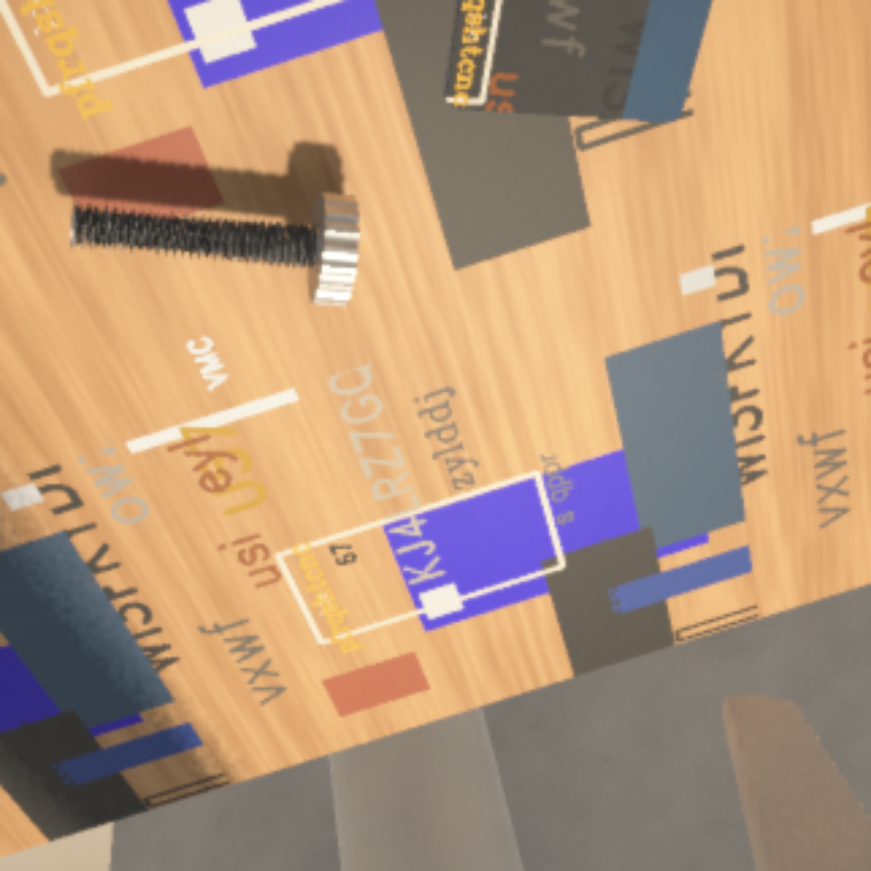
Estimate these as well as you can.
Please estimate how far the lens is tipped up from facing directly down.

About 39 degrees

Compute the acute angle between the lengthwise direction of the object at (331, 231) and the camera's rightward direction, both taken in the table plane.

About 12 degrees

